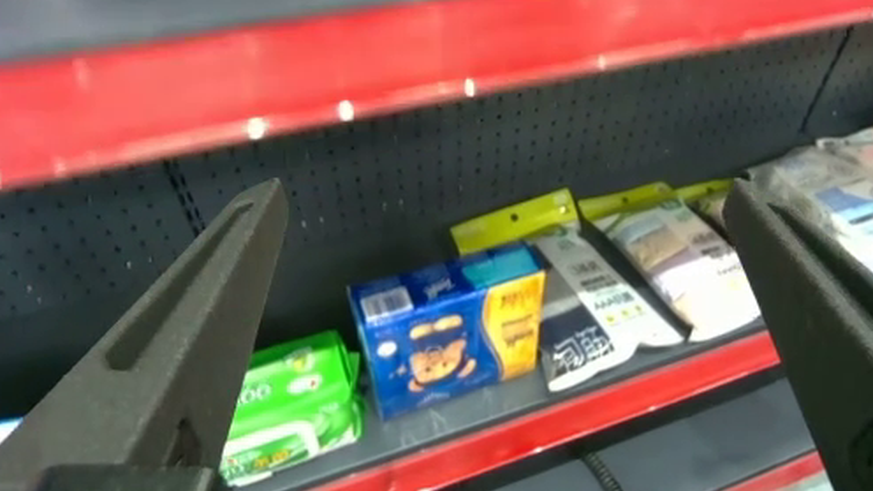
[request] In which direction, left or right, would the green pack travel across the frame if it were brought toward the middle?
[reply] right
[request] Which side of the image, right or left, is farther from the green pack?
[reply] right
